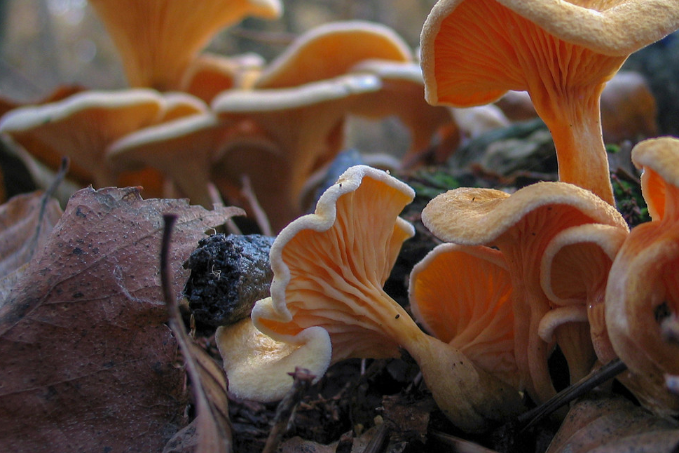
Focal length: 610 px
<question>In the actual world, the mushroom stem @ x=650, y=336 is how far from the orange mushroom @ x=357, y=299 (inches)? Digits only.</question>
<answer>2.1</answer>
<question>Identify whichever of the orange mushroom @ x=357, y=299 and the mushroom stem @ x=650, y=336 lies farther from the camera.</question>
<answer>orange mushroom</answer>
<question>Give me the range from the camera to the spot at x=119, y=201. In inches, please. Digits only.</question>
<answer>4.7</answer>
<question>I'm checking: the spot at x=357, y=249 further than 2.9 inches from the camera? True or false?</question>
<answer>True.</answer>
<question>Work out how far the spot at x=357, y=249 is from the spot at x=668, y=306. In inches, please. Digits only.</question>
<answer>2.2</answer>
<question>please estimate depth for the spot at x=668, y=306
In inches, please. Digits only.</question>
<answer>3.8</answer>
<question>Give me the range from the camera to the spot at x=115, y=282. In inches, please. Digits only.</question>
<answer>4.3</answer>
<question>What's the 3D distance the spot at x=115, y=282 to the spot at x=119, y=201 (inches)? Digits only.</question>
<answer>0.7</answer>
